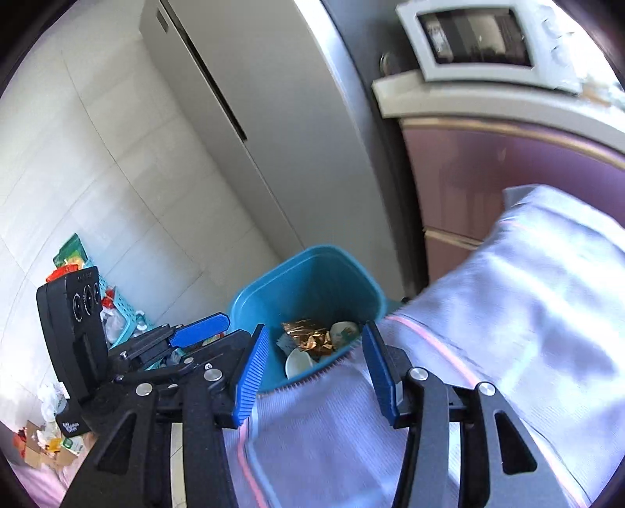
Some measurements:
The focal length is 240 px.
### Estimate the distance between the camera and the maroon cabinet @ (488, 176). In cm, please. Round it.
37 cm.

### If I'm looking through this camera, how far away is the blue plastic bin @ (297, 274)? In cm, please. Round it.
39 cm.

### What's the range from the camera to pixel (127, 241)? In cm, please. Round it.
93 cm.

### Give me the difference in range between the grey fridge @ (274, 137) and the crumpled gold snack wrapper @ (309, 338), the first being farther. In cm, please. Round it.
26 cm.

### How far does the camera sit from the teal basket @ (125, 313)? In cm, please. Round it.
84 cm.

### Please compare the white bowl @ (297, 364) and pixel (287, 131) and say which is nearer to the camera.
The white bowl @ (297, 364).

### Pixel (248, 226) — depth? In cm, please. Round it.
137 cm.

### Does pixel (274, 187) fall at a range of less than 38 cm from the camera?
No.

